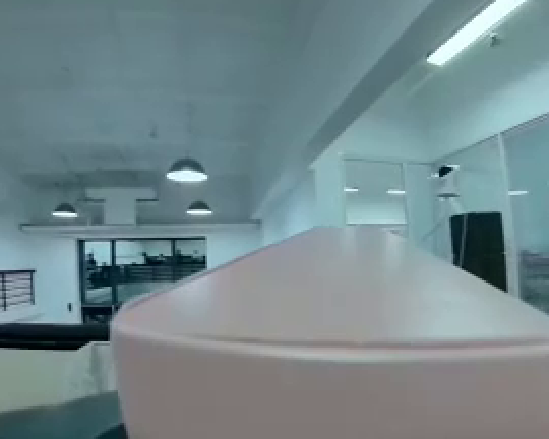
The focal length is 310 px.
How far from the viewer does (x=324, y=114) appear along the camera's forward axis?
2.237m

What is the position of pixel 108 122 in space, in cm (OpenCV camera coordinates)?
(-283.0, -158.7, 499.0)

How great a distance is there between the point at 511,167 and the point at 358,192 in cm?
184.1

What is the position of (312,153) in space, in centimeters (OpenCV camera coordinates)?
(35.7, -65.2, 297.4)

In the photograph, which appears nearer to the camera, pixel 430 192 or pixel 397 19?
pixel 397 19

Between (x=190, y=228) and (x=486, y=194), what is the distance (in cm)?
584.7

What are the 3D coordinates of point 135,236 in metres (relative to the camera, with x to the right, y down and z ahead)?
(-3.070, 0.373, 6.762)

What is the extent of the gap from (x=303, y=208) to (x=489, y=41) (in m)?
2.764

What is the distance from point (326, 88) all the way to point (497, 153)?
201.3cm

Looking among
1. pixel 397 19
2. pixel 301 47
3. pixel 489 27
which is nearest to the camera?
pixel 397 19

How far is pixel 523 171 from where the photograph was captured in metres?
2.337

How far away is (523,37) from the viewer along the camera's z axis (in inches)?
82.66

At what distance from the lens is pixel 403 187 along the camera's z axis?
3.778m

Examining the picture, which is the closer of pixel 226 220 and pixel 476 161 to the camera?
pixel 476 161

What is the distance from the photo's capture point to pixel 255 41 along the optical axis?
3294mm

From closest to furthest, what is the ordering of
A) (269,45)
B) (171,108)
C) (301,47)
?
(301,47), (269,45), (171,108)

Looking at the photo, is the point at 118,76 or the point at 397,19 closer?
the point at 397,19

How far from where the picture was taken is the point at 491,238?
0.938 meters

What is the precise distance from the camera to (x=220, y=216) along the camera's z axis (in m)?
7.017

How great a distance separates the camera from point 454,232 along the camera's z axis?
1.019 m

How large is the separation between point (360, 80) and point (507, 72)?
2.096 metres

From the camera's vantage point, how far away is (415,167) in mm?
3771

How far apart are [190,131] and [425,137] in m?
3.946
